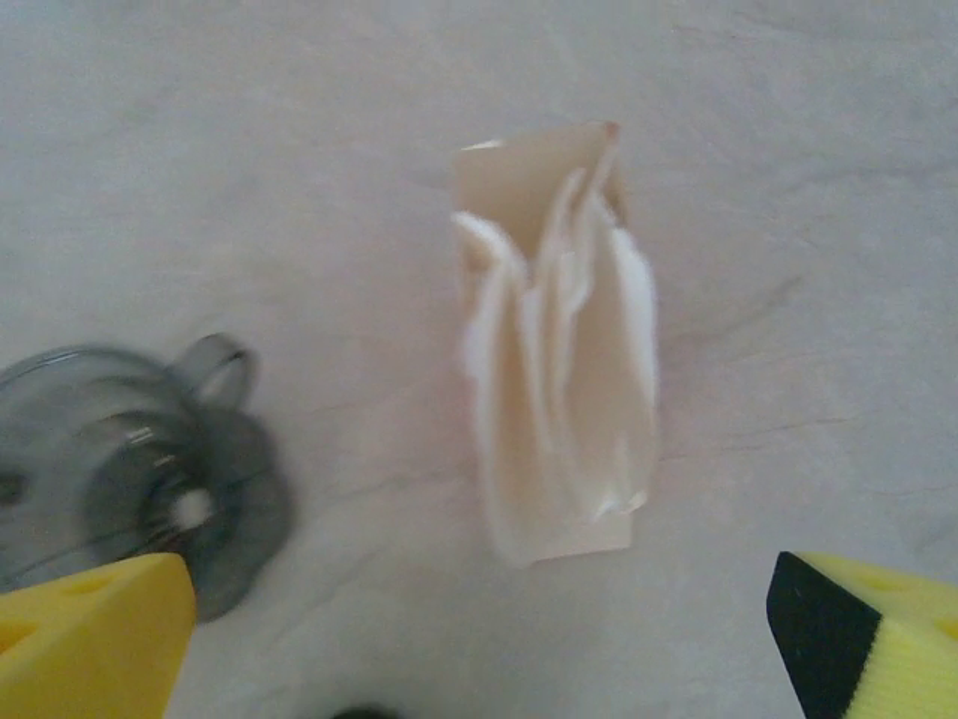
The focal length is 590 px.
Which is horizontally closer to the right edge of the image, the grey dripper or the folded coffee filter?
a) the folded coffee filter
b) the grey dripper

a)

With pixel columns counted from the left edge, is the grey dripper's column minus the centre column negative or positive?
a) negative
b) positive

a)

